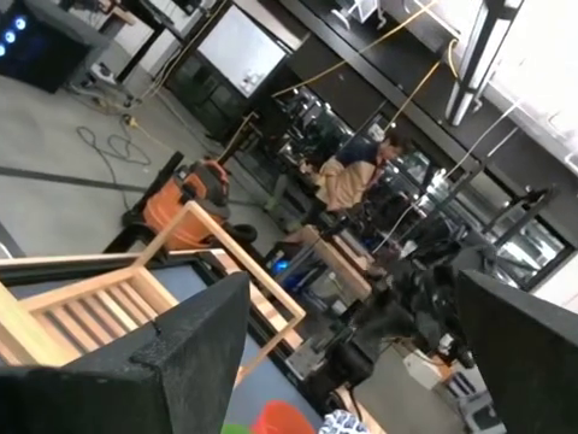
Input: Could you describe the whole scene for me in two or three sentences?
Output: This is a tilted view of a cluttered workshop or lab, framed by two dark gripper fingers. A slatted wooden rack sits on a table in front, with a red item at the bottom edge and a black robot arm to the right. Behind them are an orange and black machine on the floor, a person, and lots of cables and equipment.
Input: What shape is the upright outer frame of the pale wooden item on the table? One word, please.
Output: Rectangular
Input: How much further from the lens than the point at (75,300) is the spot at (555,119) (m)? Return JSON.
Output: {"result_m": 3.8}
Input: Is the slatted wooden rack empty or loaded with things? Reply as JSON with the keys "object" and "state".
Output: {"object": "wooden rack", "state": "empty"}
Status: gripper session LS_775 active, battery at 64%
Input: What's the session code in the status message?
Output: It's LS_775
